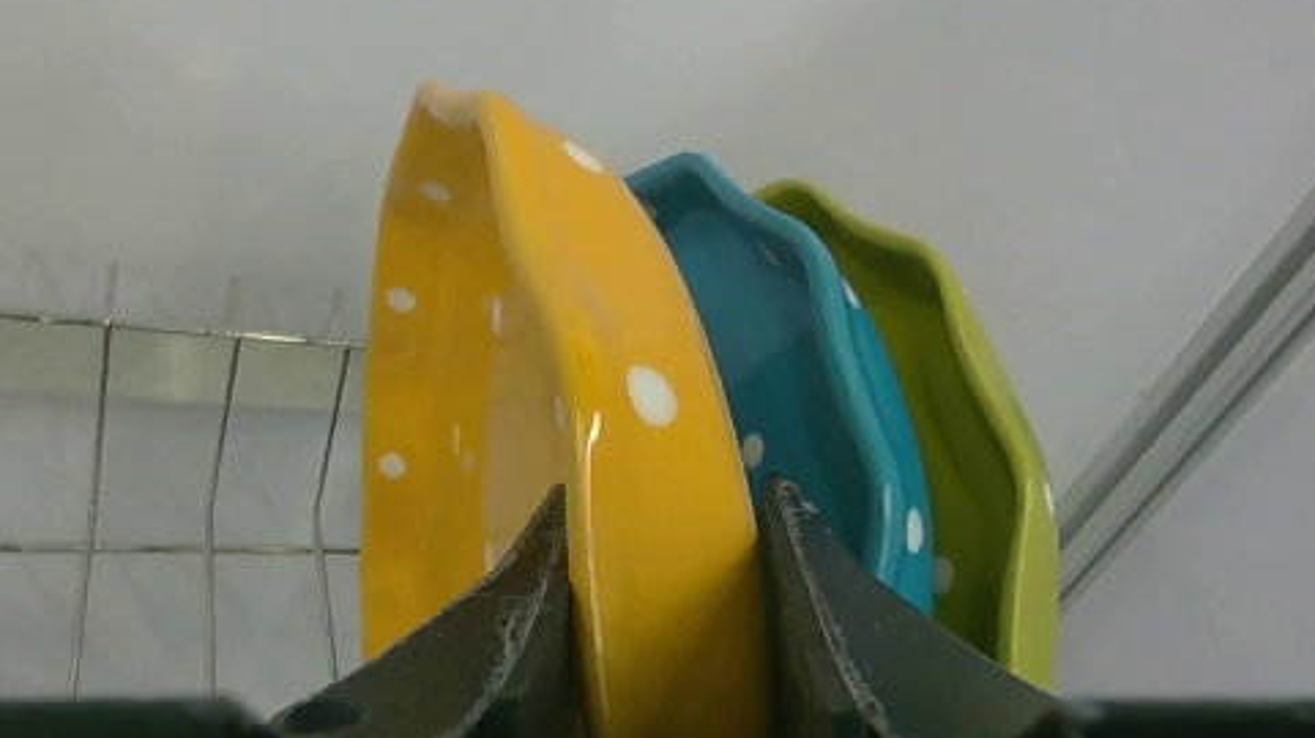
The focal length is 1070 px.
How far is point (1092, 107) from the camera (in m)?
0.376
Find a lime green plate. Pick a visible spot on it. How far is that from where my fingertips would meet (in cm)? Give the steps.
Where the fingertips would meet: at (681, 504), depth ≈ 14.9 cm
Lime green plate: at (977, 435), depth ≈ 19.5 cm
Ahead = object depth - fingertip depth = 19.5 - 14.9 = 4.6 cm
Right of the fingertips ≈ 5.3 cm
Down from the fingertips ≈ -0.6 cm
Straight-line distance = √(ahead² + right² + down²) = √(4.6² + 5.3² + (-0.6)²) = 7.0 cm
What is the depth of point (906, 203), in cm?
37.9
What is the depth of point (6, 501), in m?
0.331
